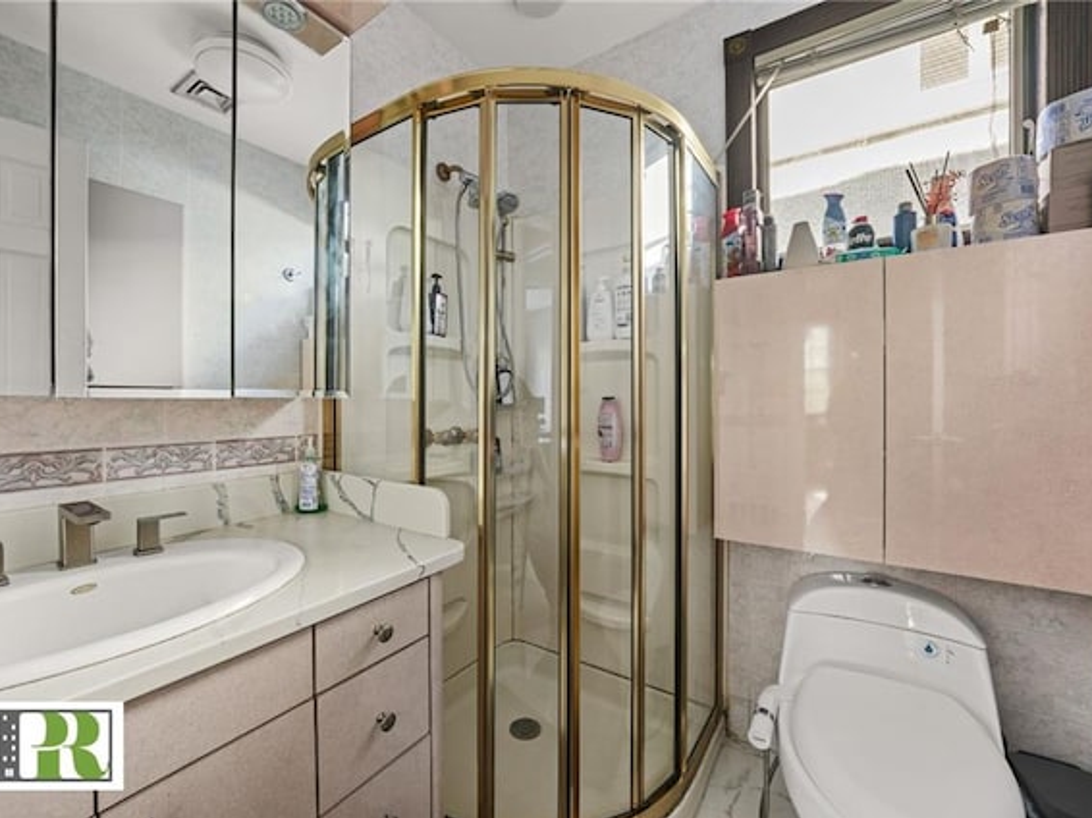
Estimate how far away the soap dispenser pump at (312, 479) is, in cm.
140.2
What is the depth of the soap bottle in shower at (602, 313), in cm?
133.5
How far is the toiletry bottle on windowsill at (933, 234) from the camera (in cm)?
126.7
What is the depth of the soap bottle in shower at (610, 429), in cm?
136.1
